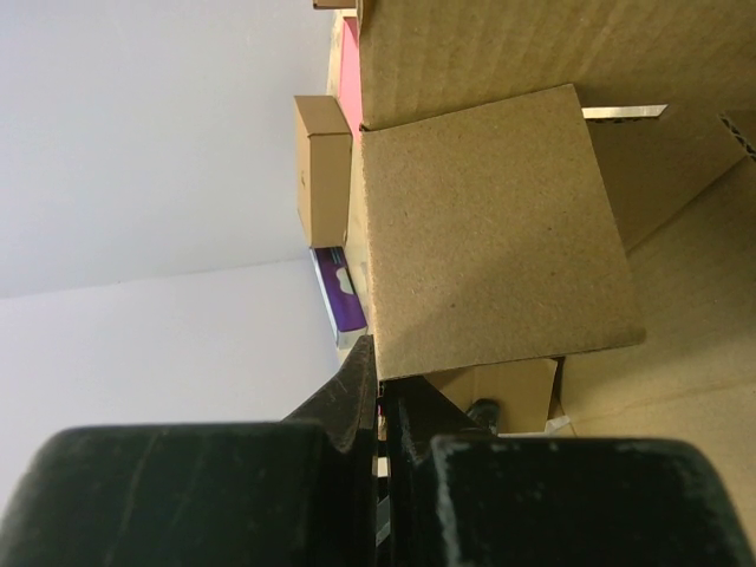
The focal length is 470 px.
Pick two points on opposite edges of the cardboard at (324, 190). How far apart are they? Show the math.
Real span ~ 19.6 cm
Endpoints: (322, 95), (326, 245)
Span in pixels = sqrt((326 - 322)**2 + (245 - 95)**2) = 150 px
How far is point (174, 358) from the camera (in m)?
0.88
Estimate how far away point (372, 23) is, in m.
0.08
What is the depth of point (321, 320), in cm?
96.3
